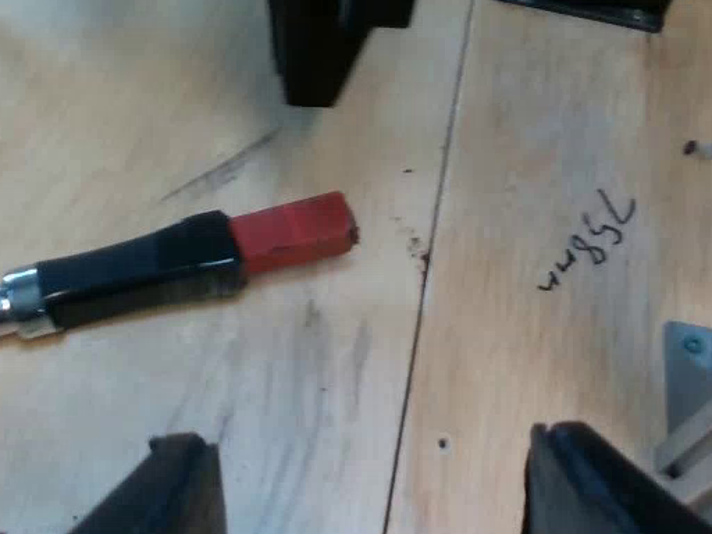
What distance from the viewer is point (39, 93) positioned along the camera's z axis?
38.2cm

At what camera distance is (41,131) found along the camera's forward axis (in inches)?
14.59

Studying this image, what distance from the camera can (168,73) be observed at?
0.40 m

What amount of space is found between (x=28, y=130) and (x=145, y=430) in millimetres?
152

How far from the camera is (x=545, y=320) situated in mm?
346

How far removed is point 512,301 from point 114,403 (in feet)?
0.53

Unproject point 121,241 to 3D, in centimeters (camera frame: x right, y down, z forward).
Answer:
(-9.5, -1.0, 34.4)

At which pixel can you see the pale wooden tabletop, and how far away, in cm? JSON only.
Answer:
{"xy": [568, 366], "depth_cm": 33.6}

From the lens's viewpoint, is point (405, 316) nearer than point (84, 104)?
Yes

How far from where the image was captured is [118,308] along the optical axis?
1.027ft

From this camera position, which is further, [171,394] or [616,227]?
[616,227]

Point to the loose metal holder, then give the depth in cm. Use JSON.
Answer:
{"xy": [150, 276], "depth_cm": 31.0}

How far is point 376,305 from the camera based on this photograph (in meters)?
0.34

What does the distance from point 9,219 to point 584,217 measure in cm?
24.5

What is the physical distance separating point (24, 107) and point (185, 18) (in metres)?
0.09

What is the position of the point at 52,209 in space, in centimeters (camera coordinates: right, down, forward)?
(-12.4, -2.4, 34.9)

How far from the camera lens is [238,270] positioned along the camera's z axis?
0.32m

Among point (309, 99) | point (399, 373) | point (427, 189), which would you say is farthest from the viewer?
point (427, 189)

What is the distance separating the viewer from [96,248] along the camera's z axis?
0.34 m
